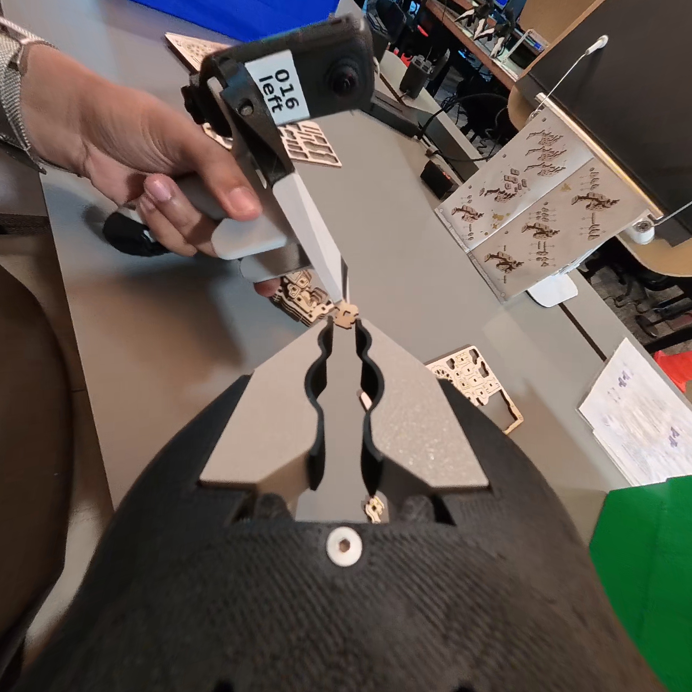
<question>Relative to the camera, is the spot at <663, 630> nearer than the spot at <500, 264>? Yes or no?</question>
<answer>yes</answer>
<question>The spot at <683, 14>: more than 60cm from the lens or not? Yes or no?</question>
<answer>no</answer>
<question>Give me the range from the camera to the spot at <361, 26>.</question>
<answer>17.2cm</answer>
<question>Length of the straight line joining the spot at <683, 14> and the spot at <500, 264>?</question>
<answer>29.3cm</answer>
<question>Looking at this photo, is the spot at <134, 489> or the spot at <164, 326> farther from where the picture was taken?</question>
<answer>the spot at <164, 326></answer>
